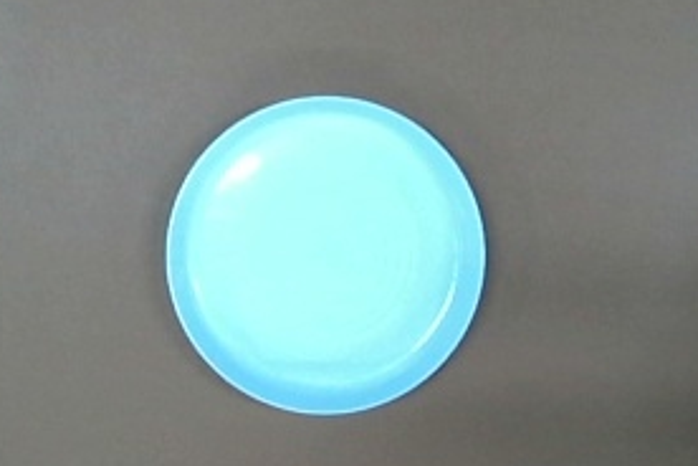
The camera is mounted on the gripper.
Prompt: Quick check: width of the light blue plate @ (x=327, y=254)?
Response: About 18.8 centimetres across.

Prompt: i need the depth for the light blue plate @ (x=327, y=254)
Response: About 58.5 centimetres from the camera.

